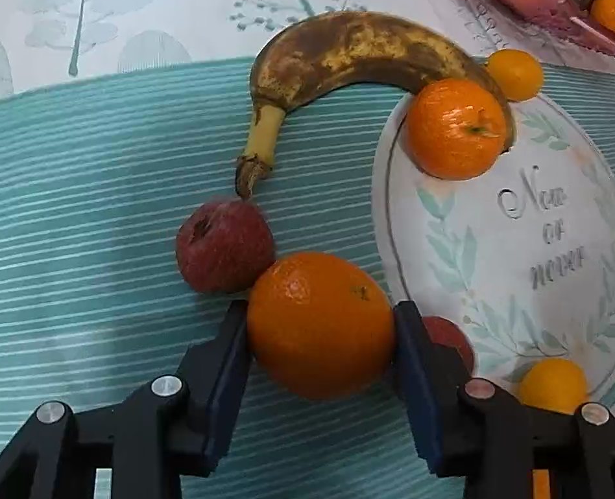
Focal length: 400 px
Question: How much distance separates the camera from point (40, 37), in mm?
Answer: 151

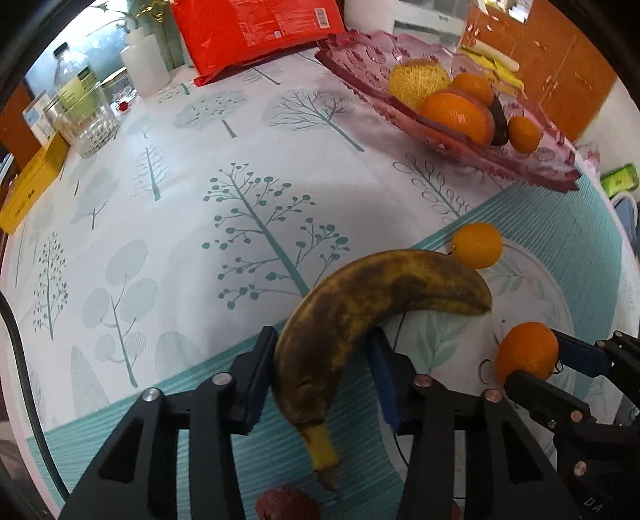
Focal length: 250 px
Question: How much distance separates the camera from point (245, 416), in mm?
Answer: 66

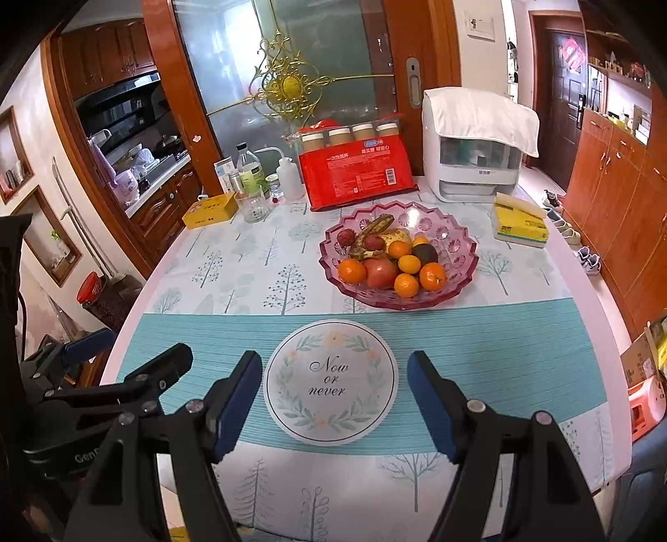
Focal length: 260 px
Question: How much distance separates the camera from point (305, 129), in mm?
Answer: 568

